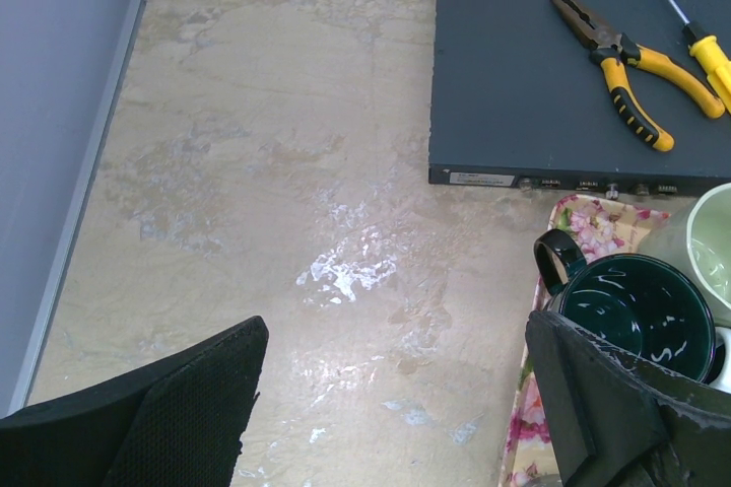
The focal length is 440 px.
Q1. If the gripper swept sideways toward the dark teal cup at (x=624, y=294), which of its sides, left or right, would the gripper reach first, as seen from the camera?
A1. left

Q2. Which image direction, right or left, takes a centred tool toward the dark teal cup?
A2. right

